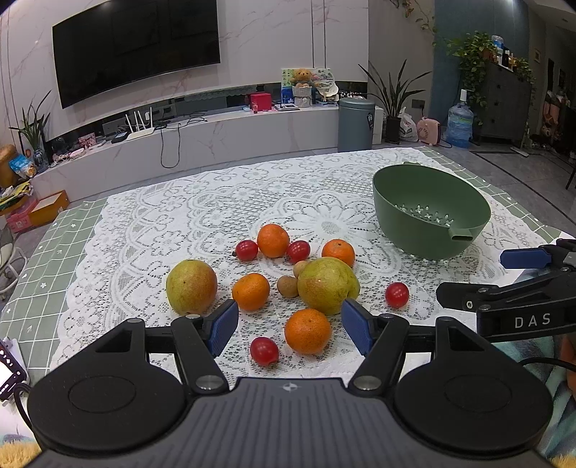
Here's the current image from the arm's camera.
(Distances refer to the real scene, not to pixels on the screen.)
Judging from the image, how far is pixel (138, 103) from pixel (325, 40)?
=> 1.49 metres
Judging from the image, how far is pixel (424, 90) from pixel (351, 89)?
=> 0.79 metres
Judging from the image, how far is pixel (158, 192) from pixel (155, 431)?
=> 0.63 metres
